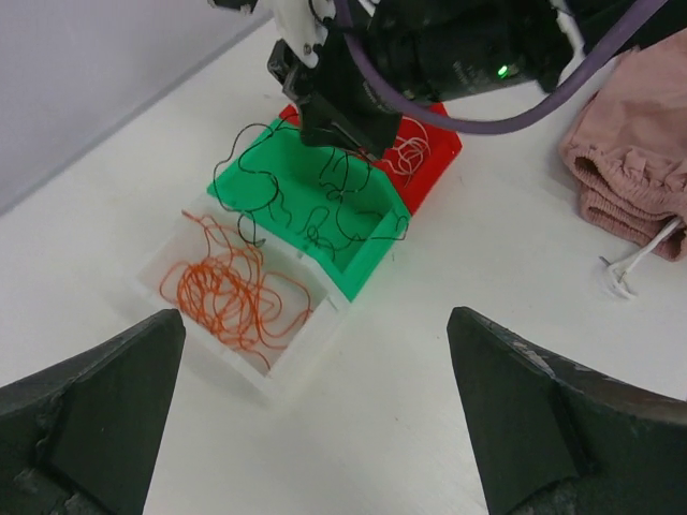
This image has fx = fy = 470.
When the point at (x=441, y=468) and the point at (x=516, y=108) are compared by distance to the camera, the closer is the point at (x=441, y=468).
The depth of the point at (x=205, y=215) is 46 cm.
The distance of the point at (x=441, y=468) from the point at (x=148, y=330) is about 38 cm.
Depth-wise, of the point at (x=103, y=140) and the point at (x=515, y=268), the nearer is the point at (x=515, y=268).
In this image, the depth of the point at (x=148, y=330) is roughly 12 cm.
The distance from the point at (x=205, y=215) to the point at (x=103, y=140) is 25 cm.
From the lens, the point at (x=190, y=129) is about 60 cm away.
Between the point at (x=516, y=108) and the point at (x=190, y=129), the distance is 43 cm.
